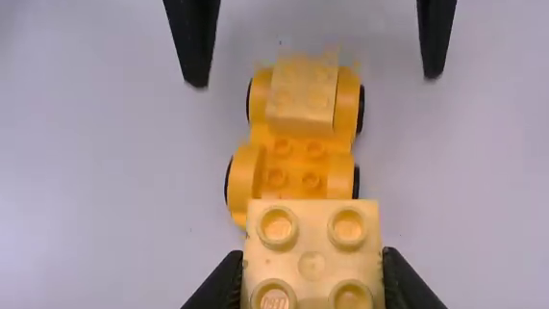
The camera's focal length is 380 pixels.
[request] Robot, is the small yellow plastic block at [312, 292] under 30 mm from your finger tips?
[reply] yes
